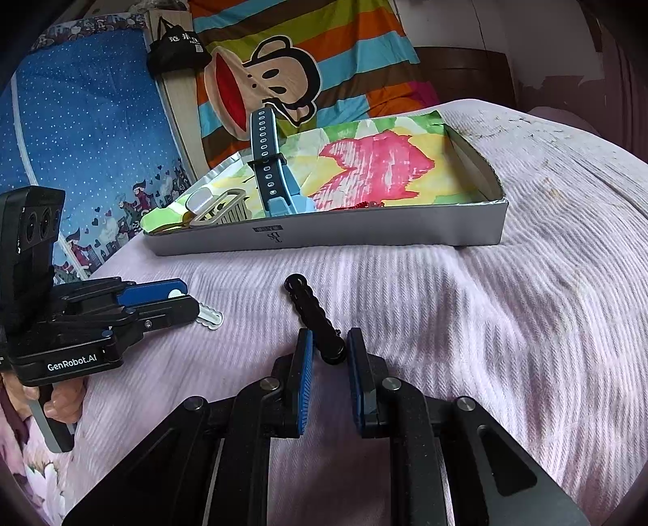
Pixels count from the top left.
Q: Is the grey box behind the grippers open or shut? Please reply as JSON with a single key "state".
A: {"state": "open"}
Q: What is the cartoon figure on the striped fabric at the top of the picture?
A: A monkey's face with its mouth open
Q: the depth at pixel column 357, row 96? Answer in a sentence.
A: Its depth is about 103.5cm.
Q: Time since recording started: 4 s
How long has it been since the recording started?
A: It has been 4 seconds since the recording started.
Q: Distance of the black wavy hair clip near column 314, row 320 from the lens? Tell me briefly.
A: Roughly 12.3cm from the viewpoint.
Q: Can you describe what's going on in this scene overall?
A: A gripper with two dark jaws is reaching over a ribbed, pale pink cloth towards a small black wavy item. Another hand-held gripper, with a hand near it, comes in from the left and has a small light-coloured clip at its tip. Behind them is a shallow grey box with a colourful lining and several small things in it, in front of brightly patterned fabrics.
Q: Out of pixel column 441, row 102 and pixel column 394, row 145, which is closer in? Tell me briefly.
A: Pixel column 394, row 145, by the look of it.
